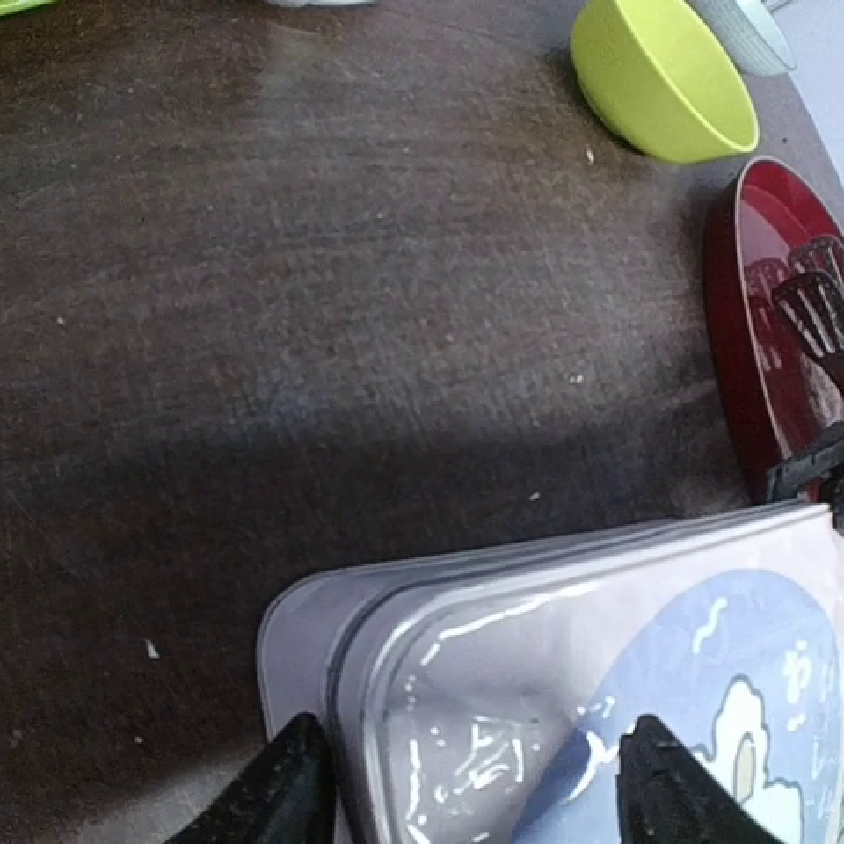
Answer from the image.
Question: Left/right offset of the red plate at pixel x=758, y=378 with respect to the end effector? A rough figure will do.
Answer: I'd say 124 millimetres to the right.

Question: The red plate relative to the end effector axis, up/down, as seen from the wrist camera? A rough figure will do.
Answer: Target offset 13 millimetres up.

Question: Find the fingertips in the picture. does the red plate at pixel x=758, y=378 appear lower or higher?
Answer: In the picture, the red plate at pixel x=758, y=378 appears higher than the fingertips.

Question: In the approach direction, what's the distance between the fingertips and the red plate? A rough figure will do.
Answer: Roughly 166 millimetres.

